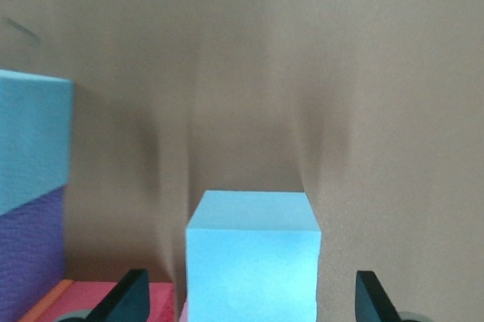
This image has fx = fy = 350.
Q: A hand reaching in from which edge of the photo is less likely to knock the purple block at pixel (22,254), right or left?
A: right
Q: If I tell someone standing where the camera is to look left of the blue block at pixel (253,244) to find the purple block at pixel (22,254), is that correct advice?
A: yes
